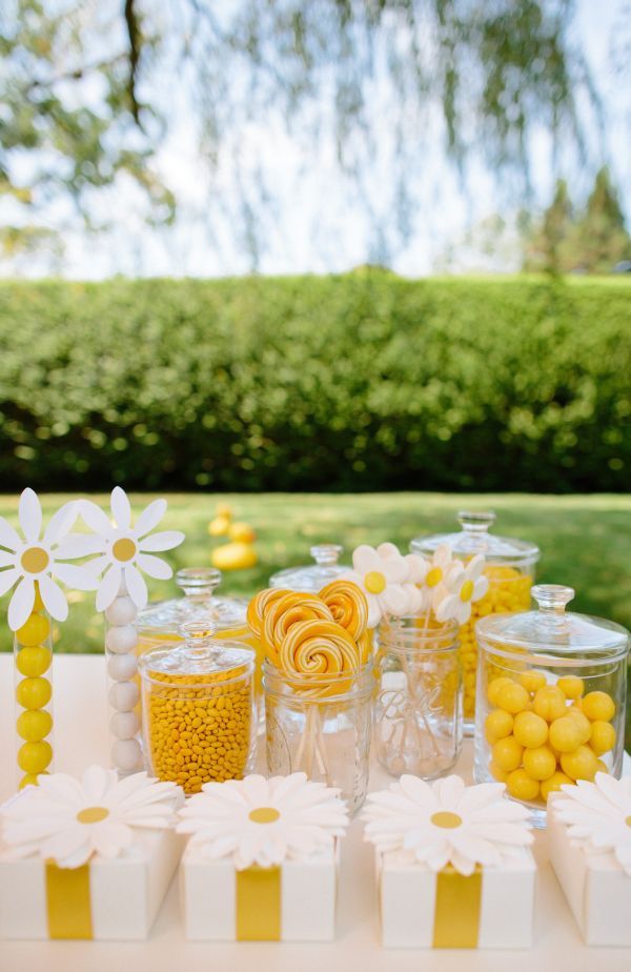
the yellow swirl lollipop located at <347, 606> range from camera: 89 centimeters
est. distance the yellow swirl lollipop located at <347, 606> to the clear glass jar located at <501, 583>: 23 centimeters
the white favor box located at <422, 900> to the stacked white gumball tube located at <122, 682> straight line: 32 centimeters
